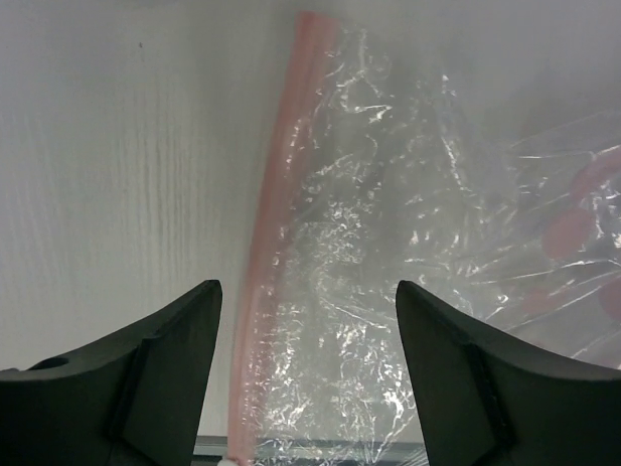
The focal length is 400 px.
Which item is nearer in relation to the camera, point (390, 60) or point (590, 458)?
point (590, 458)

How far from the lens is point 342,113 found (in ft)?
0.588

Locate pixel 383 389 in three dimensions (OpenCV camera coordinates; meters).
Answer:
(0.043, 0.092, 0.229)

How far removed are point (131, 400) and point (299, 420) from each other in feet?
0.574

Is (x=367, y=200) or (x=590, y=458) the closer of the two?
(x=590, y=458)

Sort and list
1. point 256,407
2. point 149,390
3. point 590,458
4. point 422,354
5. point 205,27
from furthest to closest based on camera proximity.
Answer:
point 256,407 → point 205,27 → point 422,354 → point 149,390 → point 590,458

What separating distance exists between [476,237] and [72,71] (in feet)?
0.664

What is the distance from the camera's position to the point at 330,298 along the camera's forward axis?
0.683ft

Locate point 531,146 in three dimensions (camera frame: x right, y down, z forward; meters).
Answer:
(0.106, -0.041, 0.187)

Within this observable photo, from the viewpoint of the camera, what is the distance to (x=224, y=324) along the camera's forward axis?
8.29 inches

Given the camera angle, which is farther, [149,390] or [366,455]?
[366,455]

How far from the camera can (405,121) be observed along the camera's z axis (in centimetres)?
18.1

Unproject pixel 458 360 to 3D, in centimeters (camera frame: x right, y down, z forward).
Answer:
(3.5, 3.0, 9.1)

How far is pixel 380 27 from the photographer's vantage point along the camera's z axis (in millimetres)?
169

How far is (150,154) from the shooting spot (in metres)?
0.181

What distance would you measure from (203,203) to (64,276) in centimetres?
8.2

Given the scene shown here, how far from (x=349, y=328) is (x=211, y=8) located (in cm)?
16.6

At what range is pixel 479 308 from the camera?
21.4 cm

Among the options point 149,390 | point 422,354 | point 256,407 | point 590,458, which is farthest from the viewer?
point 256,407

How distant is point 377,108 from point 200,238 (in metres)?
0.104

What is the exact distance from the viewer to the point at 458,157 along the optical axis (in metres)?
0.188

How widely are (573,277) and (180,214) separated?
20.9 centimetres

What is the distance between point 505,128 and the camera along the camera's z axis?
7.25 inches
